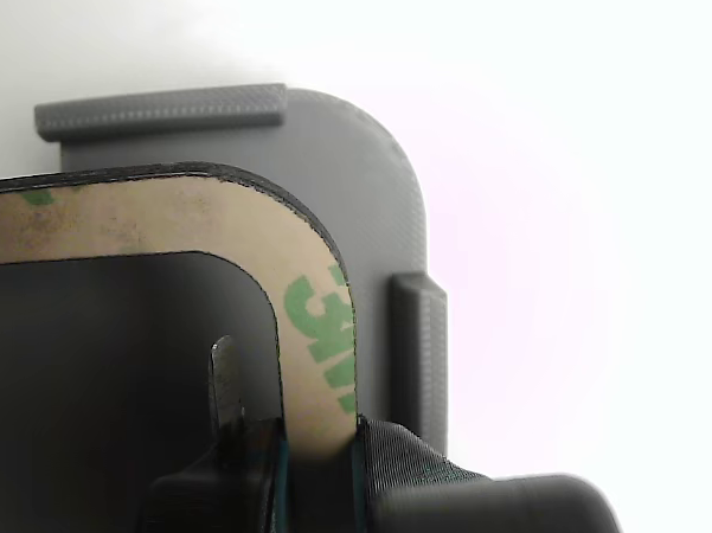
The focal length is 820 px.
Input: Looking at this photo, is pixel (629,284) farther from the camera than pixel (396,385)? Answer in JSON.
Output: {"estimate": true}
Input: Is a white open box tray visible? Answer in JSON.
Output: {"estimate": false}
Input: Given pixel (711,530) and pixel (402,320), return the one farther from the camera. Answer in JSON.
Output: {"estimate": "pixel (711,530)"}
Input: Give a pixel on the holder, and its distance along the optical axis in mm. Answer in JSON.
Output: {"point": [378, 187], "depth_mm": 189}
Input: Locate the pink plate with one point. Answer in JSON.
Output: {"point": null}
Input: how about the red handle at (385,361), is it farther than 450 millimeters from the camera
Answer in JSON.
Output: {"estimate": null}
